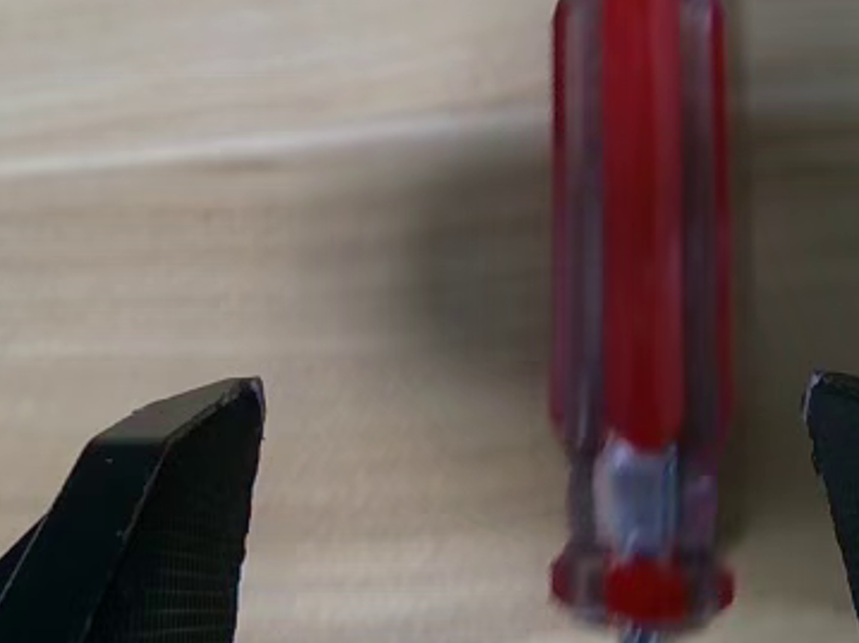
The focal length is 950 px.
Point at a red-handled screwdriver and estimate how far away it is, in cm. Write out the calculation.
Pixel: (637, 89)
Endpoints: (558, 427), (726, 427)
Apparent size = 726 - 558 = 168 px
True size ≈ 2.3 cm
Distance from the camera = focal length * true size / apparent size = 950 * 2.3 / 168 = 13.0 cm
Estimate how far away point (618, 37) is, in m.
0.132
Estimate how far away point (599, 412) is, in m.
0.129
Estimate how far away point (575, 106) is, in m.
0.135
